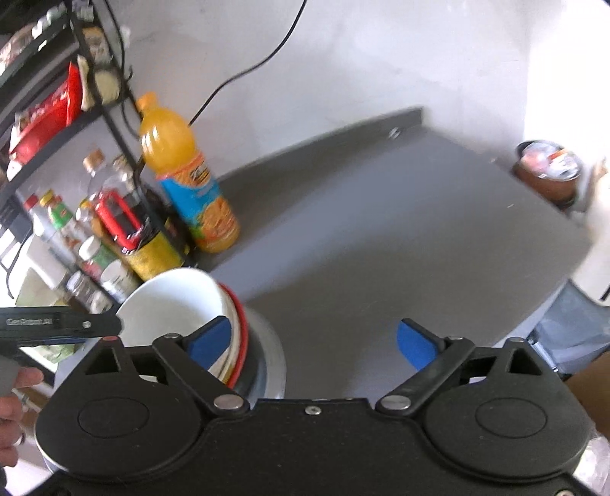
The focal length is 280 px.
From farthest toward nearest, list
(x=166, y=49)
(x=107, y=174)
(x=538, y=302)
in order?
1. (x=166, y=49)
2. (x=107, y=174)
3. (x=538, y=302)

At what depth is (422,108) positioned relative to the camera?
633 mm

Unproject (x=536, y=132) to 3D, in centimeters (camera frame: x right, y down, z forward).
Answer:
(84.3, -45.2, 75.5)

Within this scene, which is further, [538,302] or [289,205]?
[289,205]

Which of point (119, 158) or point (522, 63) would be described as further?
point (522, 63)

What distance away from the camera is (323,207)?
1.629 feet

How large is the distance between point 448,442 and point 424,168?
547 mm

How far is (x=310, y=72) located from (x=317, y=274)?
41.0 cm

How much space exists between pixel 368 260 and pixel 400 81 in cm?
47.0

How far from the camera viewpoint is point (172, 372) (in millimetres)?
66

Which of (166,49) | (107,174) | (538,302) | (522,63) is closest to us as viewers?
(538,302)

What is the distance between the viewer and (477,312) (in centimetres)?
29.6

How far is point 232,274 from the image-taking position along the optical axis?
439 mm

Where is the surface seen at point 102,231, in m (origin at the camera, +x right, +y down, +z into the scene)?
(-0.361, -0.034, 0.386)

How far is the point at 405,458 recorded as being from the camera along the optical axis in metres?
0.040

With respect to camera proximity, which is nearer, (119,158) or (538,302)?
(538,302)

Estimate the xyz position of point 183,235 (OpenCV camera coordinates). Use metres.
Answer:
(-0.221, -0.028, 0.448)

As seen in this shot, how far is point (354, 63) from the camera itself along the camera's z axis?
51.0 cm

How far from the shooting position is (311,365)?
308mm

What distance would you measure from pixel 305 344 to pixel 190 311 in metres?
0.139

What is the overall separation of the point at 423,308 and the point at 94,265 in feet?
1.725

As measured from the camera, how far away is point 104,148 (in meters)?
0.428

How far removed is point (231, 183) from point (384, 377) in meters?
0.486
